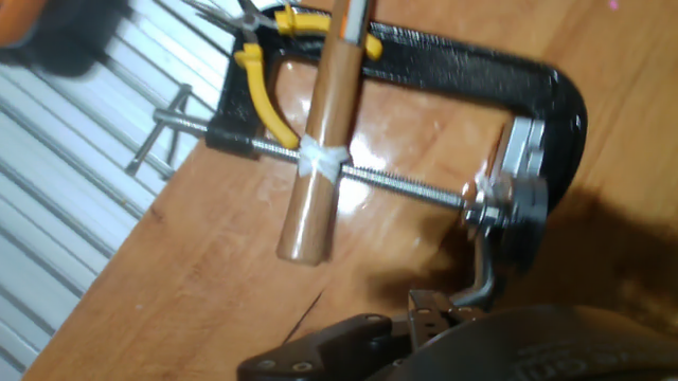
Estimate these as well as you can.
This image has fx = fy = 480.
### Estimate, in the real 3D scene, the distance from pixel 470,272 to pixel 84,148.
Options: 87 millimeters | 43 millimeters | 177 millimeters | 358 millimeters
358 millimeters

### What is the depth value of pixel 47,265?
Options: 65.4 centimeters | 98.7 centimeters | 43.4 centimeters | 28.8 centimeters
43.4 centimeters

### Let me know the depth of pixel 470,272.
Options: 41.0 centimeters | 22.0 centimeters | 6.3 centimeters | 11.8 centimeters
41.0 centimeters

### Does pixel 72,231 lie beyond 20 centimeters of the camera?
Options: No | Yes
Yes

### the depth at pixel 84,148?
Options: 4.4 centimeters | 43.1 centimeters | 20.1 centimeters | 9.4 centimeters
43.1 centimeters

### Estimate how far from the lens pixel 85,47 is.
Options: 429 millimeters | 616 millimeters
429 millimeters

